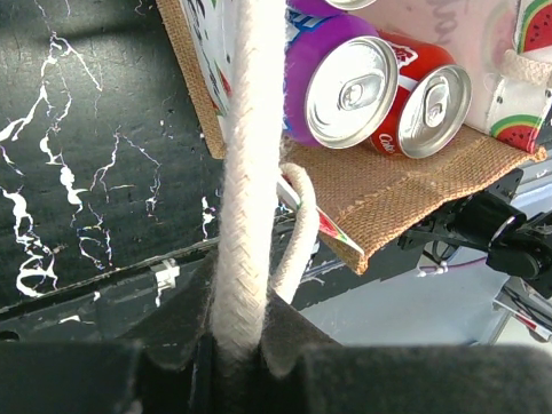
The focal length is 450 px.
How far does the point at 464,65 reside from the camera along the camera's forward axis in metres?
0.265

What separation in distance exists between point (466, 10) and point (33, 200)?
27.7cm

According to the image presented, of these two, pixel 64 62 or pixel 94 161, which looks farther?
pixel 94 161

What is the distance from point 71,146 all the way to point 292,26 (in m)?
0.155

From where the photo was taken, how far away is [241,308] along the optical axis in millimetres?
79

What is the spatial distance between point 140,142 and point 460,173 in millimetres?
197

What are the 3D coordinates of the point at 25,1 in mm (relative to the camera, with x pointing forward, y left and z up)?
(216, 127, 105)

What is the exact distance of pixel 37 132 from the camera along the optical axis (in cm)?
25.2

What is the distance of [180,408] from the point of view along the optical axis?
0.162 feet

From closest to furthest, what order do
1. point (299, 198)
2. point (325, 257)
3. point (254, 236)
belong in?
point (254, 236), point (299, 198), point (325, 257)

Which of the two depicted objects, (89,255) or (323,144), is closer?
(323,144)

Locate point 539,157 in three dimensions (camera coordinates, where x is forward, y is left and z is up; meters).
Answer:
(0.261, -0.147, 0.028)

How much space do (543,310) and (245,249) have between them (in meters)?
0.854

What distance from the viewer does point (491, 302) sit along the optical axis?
84.7 centimetres

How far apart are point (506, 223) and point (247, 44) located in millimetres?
508

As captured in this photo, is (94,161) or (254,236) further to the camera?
(94,161)

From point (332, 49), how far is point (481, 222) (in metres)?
0.409

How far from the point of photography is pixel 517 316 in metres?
0.861

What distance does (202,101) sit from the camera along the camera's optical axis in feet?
0.973

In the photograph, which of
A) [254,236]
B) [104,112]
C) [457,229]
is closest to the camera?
[254,236]

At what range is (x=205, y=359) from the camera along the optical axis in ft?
0.214

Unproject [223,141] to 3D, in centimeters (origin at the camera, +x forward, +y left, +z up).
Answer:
(32.3, 3.8, 4.8)

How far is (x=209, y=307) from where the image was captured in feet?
0.304
